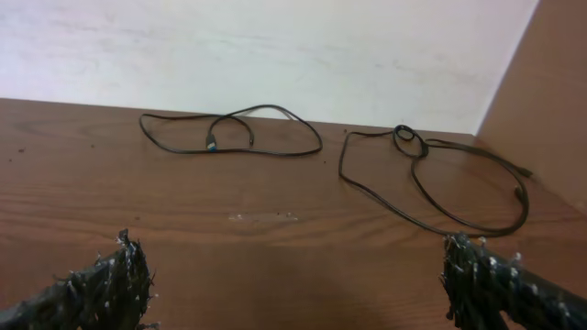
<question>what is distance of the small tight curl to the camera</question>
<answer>61.8 centimeters</answer>
